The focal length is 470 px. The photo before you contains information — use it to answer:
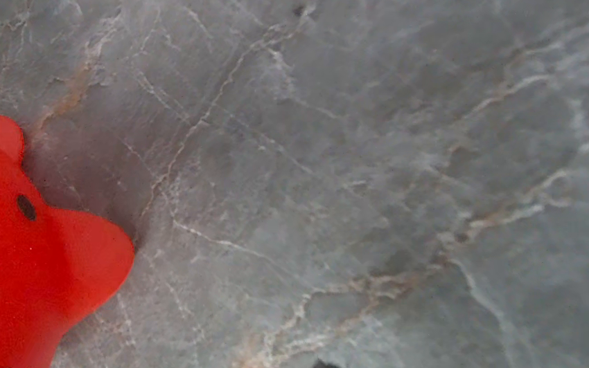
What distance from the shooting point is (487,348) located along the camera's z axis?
0.121 meters

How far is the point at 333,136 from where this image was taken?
0.125 m

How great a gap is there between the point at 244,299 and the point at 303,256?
2.1cm

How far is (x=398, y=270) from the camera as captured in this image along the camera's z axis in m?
0.124

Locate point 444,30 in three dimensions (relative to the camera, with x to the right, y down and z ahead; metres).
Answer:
(0.032, -0.033, 0.116)

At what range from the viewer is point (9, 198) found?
104mm

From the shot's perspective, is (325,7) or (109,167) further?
(109,167)

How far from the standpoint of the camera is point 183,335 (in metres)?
0.142

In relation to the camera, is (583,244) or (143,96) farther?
(143,96)

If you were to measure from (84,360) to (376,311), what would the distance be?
9.7 centimetres

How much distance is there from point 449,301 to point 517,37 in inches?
2.20

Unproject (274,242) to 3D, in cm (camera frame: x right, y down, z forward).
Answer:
(-0.6, 1.4, 13.1)

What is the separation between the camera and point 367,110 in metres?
0.122

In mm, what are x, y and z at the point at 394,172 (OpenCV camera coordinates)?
(22, -3, 122)

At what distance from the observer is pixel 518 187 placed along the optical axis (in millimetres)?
116

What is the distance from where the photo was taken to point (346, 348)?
0.130 meters

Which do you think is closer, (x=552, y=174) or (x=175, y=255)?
(x=552, y=174)

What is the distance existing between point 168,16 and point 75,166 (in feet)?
0.189

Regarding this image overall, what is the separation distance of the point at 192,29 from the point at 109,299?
8.0 cm

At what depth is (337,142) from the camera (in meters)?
0.124

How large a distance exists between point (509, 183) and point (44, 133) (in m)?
0.137
